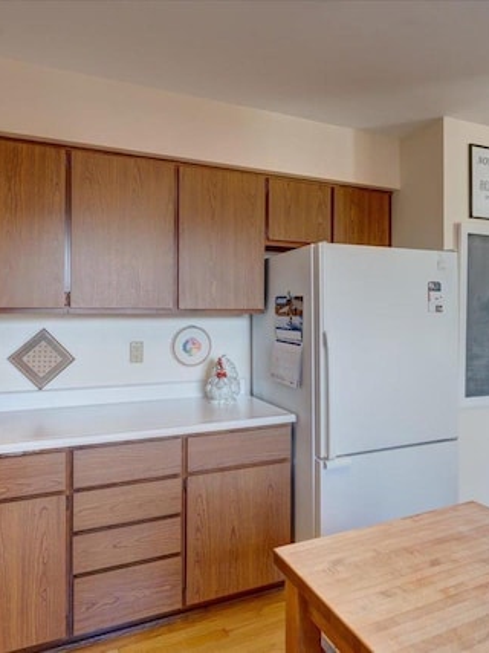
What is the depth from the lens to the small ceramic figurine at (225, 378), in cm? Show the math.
Edge pixels: (223, 355), (223, 401)
Real size across the view ≈ 26.5 cm
Size in the image = 401 - 355 = 46 px
Focal length ≈ 450 px
Depth = focal length · real size / size in the image = 450 · 26.5 / 46 = 259.2 cm
